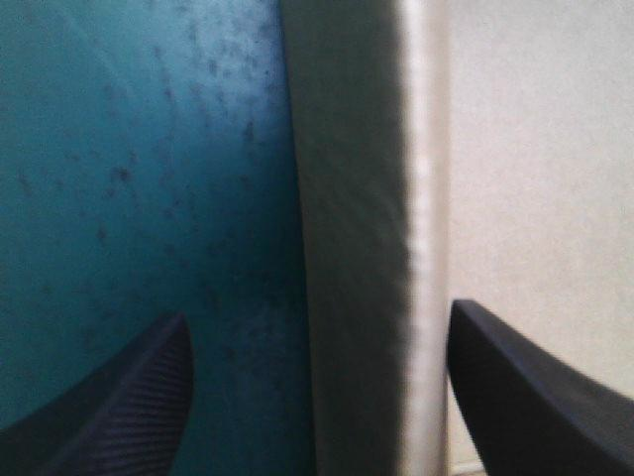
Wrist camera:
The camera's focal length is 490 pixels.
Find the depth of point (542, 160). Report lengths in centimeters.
16.4cm
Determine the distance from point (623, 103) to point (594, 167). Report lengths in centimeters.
2.3cm
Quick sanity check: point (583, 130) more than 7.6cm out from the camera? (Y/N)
Y
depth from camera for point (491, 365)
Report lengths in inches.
3.7in
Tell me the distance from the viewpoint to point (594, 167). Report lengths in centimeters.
16.7cm
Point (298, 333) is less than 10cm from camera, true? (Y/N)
N
